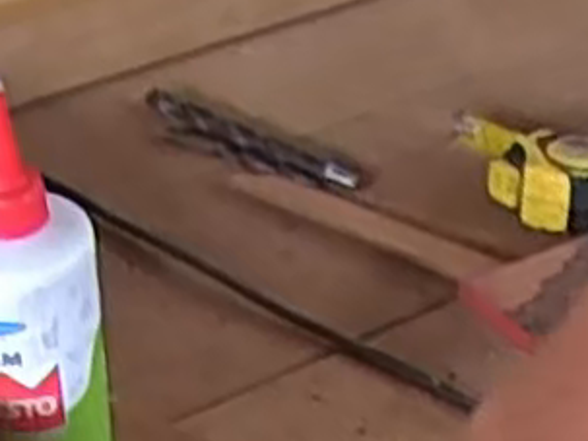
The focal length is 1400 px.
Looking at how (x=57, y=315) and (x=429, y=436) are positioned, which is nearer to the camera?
(x=57, y=315)

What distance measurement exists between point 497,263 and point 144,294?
0.673 feet

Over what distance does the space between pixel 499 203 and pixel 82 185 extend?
266 millimetres

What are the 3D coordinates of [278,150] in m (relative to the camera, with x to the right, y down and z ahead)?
(-0.011, -0.047, 0.944)

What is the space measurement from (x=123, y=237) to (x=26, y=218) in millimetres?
307

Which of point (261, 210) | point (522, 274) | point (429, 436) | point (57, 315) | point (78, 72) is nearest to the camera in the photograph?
point (57, 315)

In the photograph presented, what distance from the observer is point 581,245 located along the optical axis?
2.768 ft

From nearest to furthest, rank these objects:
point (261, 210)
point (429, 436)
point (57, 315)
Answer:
point (57, 315) → point (429, 436) → point (261, 210)

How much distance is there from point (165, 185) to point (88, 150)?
5.7 centimetres

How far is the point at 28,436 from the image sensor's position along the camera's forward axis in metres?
0.590

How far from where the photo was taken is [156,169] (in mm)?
924

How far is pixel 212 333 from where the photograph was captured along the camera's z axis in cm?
79.8

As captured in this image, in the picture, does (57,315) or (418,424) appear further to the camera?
(418,424)

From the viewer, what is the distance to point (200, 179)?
0.915m

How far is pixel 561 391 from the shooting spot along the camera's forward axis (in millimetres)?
324

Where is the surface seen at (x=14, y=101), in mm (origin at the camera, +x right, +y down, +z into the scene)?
(-208, -88, 1036)

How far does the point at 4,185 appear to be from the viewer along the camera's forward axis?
54.4cm

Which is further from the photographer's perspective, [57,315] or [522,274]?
[522,274]

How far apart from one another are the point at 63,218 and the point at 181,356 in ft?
0.740

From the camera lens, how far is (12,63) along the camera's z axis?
101.2 cm

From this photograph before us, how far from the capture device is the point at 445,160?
95.1 cm

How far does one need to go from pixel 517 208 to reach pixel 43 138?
310 mm

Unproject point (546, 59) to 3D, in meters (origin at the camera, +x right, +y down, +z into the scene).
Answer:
(0.194, -0.124, 1.099)
